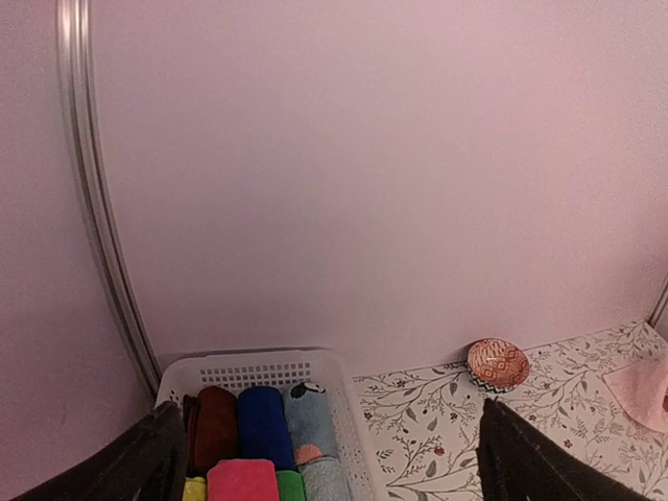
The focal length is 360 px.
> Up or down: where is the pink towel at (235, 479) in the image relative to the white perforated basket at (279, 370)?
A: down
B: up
A
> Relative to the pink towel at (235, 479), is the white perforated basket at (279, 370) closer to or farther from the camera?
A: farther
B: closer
A
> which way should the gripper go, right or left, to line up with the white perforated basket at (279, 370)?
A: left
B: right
A
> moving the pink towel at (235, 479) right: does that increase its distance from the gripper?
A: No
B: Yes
A
